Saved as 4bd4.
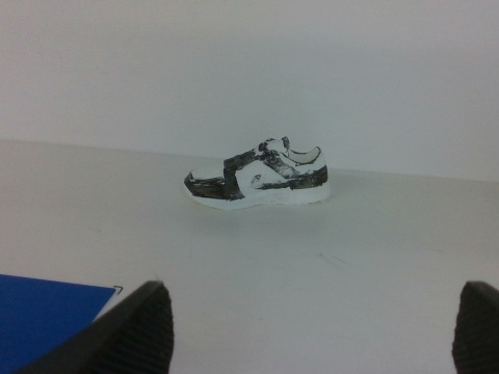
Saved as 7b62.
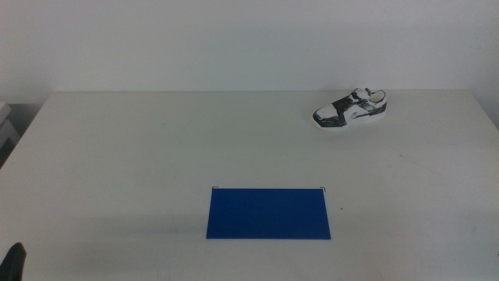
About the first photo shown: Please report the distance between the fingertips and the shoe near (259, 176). Straight-line range from the fingertips to the shoe near (259, 176): 41.0 cm.
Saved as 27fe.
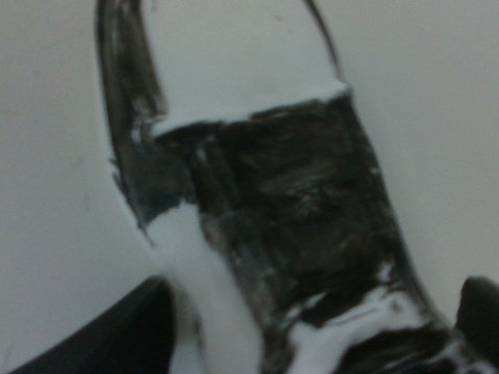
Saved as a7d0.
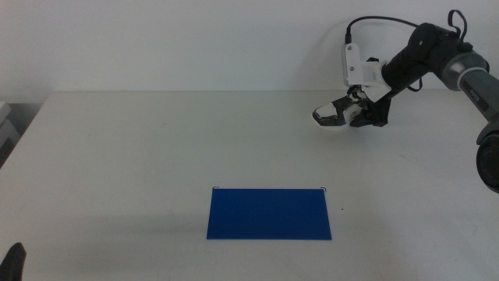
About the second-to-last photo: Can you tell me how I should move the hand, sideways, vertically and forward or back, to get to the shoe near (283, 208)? The three-part move needed to put the fingertips on the shoe near (283, 208) is 0.7 cm left, 4.1 cm up and 2.9 cm back.
